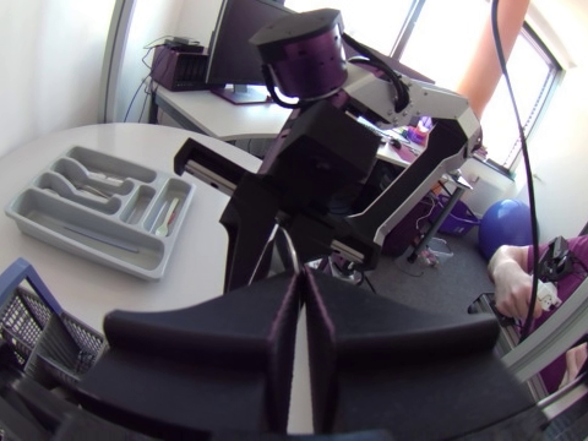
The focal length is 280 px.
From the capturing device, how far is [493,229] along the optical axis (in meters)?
2.240

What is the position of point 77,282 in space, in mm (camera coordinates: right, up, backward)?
(-359, -111, -352)

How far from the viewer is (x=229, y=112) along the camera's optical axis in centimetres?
115.6

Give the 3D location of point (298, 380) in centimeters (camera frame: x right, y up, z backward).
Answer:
(0.5, -24.7, -37.7)

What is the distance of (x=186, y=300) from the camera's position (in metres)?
0.421

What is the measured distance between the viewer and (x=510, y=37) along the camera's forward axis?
1.295 m

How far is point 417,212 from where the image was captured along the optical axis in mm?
1655

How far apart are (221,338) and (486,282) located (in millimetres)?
2721

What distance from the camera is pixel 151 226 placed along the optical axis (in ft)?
1.621

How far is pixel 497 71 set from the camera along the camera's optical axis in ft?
4.964

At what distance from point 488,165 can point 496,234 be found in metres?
0.901

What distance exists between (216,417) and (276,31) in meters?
0.202

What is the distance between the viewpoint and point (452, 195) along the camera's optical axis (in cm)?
166.9

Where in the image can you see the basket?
(0, 330)

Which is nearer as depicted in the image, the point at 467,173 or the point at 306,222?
the point at 306,222

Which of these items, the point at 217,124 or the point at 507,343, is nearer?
the point at 507,343

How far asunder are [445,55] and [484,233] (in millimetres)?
1799

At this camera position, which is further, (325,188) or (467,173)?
(467,173)
